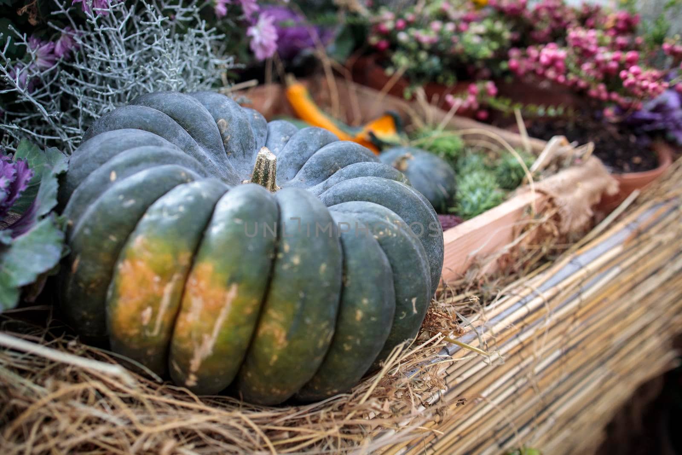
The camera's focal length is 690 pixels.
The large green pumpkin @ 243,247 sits 49.8 centimetres from the camera.
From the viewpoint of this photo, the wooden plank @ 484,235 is 74.2 centimetres away.
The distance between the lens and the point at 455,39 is 103.6 centimetres.
